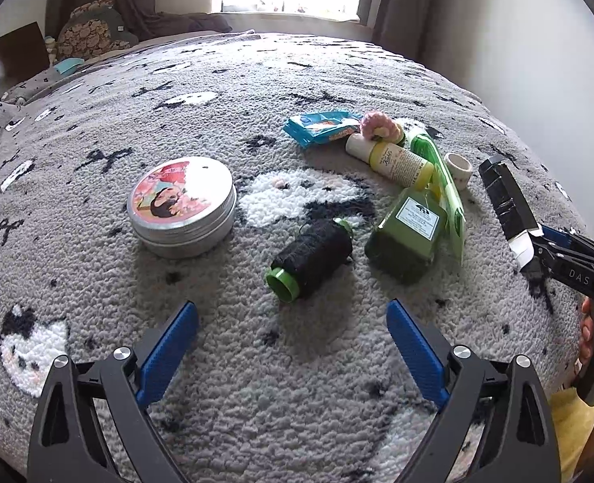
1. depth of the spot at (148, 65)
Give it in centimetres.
Roughly 43.9 centimetres.
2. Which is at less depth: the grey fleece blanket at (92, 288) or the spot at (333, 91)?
The grey fleece blanket at (92, 288).
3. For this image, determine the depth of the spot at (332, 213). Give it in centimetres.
Roughly 17.1 centimetres.
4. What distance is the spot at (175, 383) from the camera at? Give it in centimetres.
Roughly 9.4 centimetres.
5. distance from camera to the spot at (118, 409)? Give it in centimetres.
Roughly 4.1 centimetres.
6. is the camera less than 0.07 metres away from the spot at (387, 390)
Nope.
